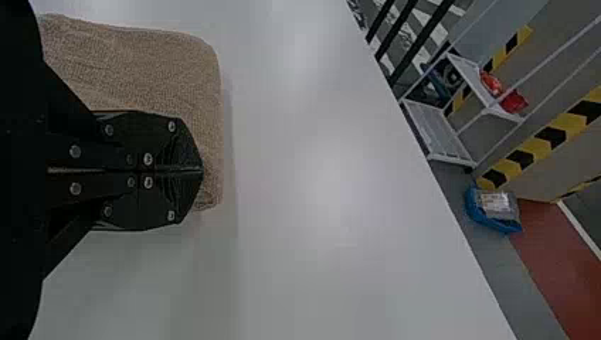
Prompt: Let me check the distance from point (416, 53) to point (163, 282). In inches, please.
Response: 89.4

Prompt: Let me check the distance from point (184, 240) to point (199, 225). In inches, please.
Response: 0.6

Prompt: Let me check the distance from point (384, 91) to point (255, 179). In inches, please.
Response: 11.6

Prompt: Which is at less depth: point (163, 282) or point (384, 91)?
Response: point (163, 282)

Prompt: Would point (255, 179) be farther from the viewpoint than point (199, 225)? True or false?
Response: True.

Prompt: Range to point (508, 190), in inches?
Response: 79.7

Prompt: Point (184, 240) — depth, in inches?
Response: 8.2

